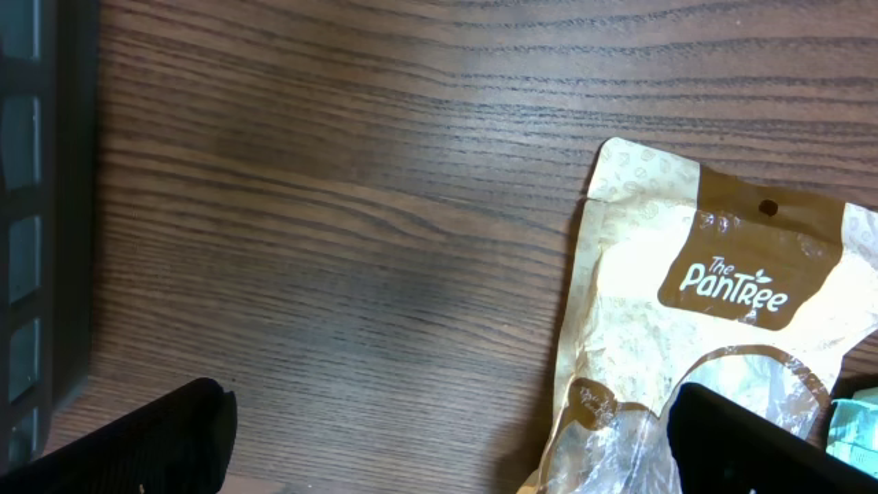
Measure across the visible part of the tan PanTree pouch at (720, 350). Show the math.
Actual span ≈ 13.4 cm
Edge pixels: (565, 315), (836, 376)
Apparent span = √((836 − 565)² + (376 − 315)²) = 278 px
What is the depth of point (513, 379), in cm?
21.9
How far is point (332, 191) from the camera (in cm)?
18.9
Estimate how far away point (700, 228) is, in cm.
18.6
